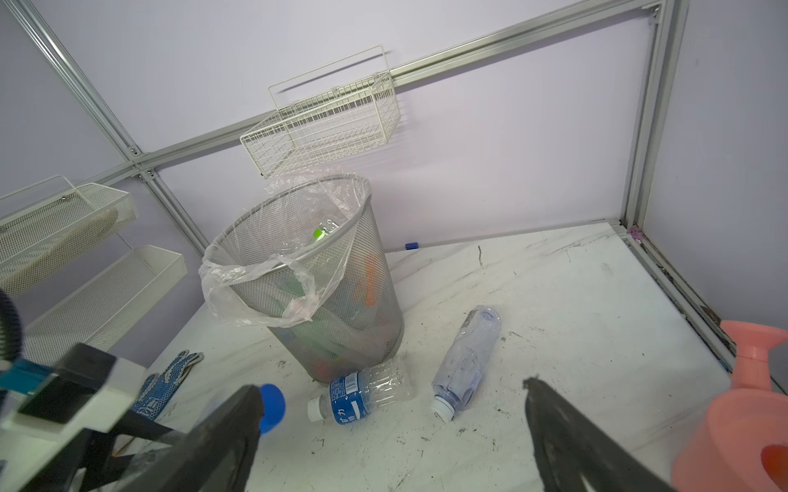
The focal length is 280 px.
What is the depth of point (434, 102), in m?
0.573
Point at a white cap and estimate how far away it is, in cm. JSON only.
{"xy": [444, 411], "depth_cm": 37.9}
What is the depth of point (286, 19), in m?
0.529
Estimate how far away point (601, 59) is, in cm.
48.8
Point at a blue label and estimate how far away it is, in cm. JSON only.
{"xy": [349, 408], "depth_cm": 41.1}
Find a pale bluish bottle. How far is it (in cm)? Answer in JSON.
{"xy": [458, 378], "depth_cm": 40.0}
